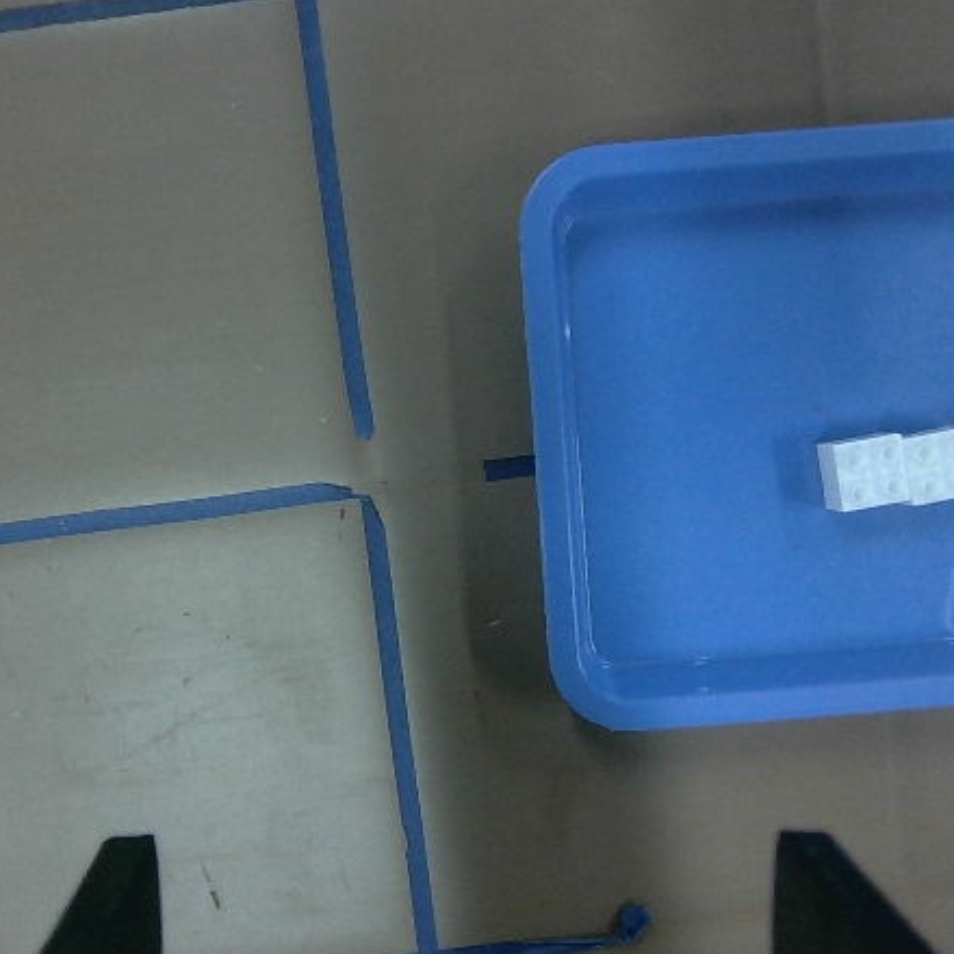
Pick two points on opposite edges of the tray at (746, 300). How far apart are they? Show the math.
True size: about 26.4 cm
Opposite edges: (797, 130), (838, 712)
Size in the image = sqrt((838 - 797)^2 + (712 - 130)^2) = 583 px
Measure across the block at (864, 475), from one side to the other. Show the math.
True size: about 3.1 cm
Opposite edges: (859, 438), (869, 505)
Size in the image = sqrt((869 - 859)^2 + (505 - 438)^2) = 68 px
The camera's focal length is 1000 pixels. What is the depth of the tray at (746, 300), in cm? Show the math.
Depth = focal length * true size / size in the image = 1000 * 26.4 / 583 = 45.3 cm
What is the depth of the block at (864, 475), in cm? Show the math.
Depth = focal length * true size / size in the image = 1000 * 3.1 / 68 = 45.6 cm
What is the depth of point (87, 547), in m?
0.49
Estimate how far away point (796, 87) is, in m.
0.47
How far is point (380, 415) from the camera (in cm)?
48.5
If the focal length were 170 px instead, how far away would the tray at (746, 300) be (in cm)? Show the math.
Depth = focal length * true size / size in the image = 170 * 26.4 / 583 = 7.7 cm
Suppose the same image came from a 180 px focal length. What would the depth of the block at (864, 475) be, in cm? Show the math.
Depth = focal length * true size / size in the image = 180 * 3.1 / 68 = 8.2 cm
